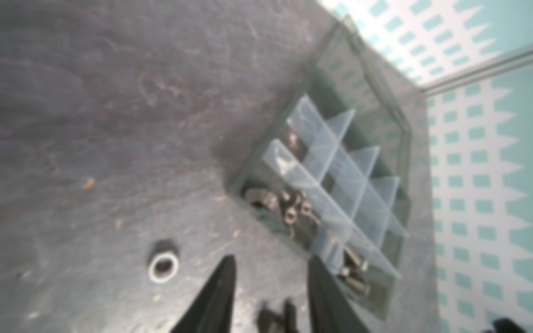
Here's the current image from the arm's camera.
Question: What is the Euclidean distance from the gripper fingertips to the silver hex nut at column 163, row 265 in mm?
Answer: 132

